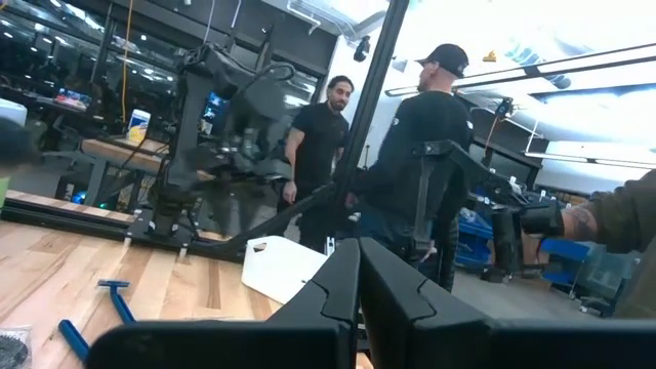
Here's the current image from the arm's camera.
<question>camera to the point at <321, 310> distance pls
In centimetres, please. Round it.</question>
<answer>6</answer>
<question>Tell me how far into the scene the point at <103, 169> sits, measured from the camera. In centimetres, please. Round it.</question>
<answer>181</answer>
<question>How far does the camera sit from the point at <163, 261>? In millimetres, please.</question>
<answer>642</answer>
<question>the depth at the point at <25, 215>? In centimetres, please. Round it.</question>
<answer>62</answer>
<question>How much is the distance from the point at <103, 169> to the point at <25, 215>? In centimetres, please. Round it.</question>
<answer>138</answer>
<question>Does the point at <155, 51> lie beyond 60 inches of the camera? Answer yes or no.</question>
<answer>yes</answer>
